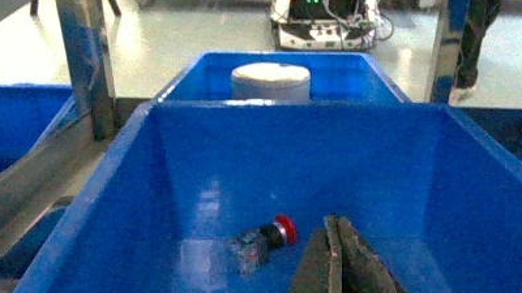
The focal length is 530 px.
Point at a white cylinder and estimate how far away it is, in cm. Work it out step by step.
Position in the image: (259, 80)
Edge pixels: (231, 80), (309, 82)
Span in pixels = √((309 − 231)² + (82 − 80)²) = 78 px
Physical span ≈ 13.8 cm
Distance from the camera = focal length × physical span ÷ span in pixels = 530 × 13.8 ÷ 78 = 93.8 cm
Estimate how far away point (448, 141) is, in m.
0.579
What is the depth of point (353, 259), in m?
0.085
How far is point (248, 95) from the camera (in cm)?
91.6
